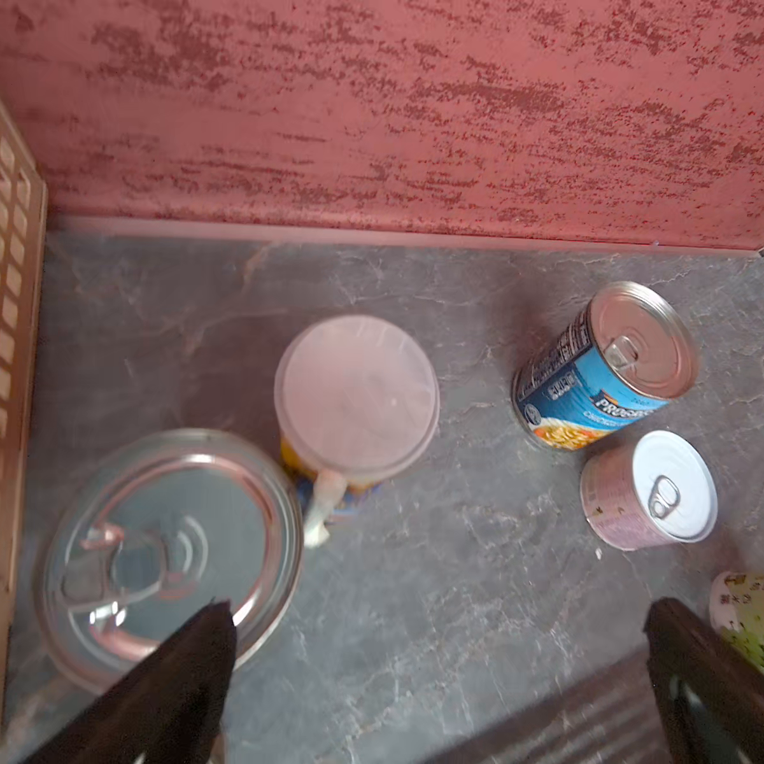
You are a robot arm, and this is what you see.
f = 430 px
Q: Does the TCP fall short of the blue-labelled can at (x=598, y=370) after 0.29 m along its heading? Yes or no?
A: no
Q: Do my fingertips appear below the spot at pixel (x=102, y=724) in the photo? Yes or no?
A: no
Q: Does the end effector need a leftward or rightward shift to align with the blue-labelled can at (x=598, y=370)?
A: right
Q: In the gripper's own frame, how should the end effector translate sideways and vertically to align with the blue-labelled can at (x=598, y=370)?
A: right: 0.102 m / down: 0.032 m
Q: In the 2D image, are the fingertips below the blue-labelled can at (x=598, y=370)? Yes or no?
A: yes
